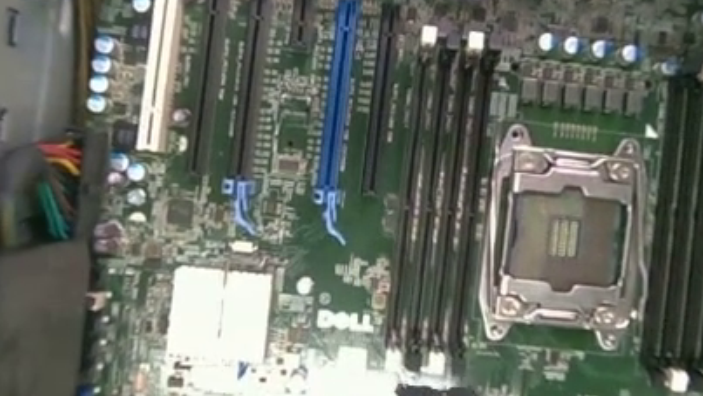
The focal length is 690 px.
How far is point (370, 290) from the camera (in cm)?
32.6
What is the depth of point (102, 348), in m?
0.317
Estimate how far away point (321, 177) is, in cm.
32.2
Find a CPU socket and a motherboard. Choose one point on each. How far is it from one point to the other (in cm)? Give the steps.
CPU socket: at (566, 232), depth ≈ 33.0 cm
Motherboard: at (436, 154), depth ≈ 32.8 cm
Offset across the image ≈ 7.3 cm
Depth offset = 33.0 − 32.8 = 0.2 cm
Total distance = √(offset across the image² + depth offset²) = √(7.3² + 0.2²) = 7.3 cm
